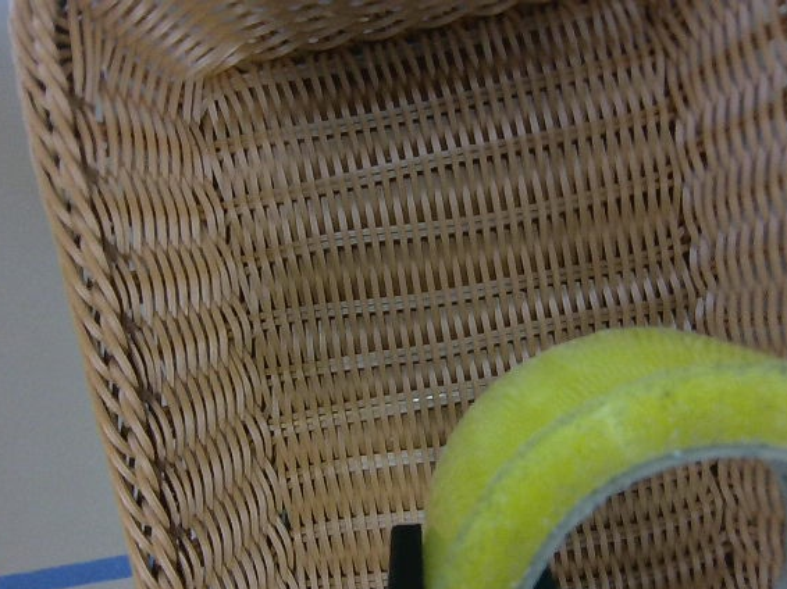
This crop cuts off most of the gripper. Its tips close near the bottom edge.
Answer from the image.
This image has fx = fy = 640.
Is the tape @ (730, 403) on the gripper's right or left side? Right
